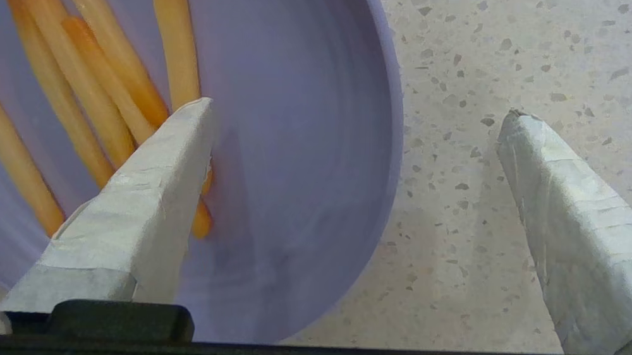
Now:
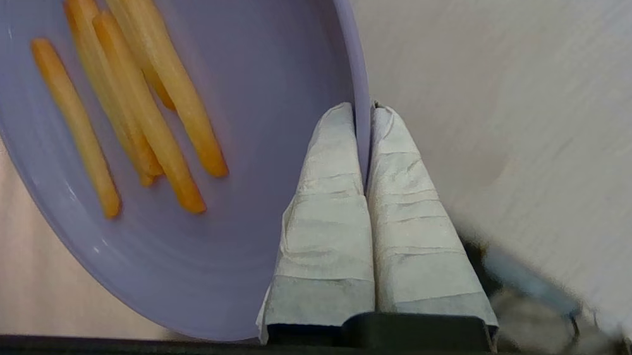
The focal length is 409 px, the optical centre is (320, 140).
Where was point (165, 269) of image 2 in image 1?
out of view
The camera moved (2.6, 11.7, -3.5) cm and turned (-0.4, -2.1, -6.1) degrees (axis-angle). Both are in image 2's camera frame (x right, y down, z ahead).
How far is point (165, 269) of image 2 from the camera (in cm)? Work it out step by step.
Same point in image 1: out of view, so can't triangulate
Depth by eye ~ 19.2 cm
